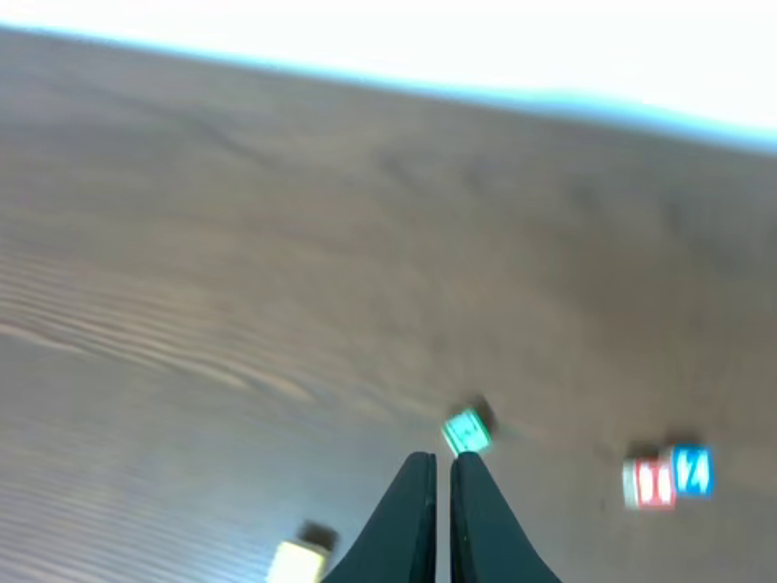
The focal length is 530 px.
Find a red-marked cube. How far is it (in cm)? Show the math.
Position in the image: (649, 485)
Edge pixels: (649, 459), (649, 509)
Apparent size = 509 − 459 = 50 px
Real size ≈ 3.8 cm
Distance = focal length × real size / apparent size = 530 × 3.8 / 50 = 40.3 cm
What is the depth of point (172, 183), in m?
0.528
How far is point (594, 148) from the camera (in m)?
0.533
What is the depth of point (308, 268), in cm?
49.6
